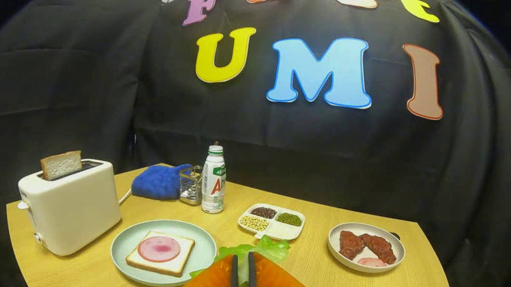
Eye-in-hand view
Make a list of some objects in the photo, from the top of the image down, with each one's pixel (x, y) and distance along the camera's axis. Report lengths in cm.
- yellow letter: [206, 69], 79.7 cm
- white bottle: [214, 169], 52.5 cm
- blue cloth: [157, 182], 60.0 cm
- white divided dish: [275, 230], 48.3 cm
- fried chicken piece: [377, 244], 39.6 cm
- fried chicken piece: [351, 245], 40.6 cm
- pink ham slice: [154, 249], 33.6 cm
- white bowl: [398, 250], 35.5 cm
- light green plate: [202, 256], 35.9 cm
- white bread slice: [174, 267], 30.2 cm

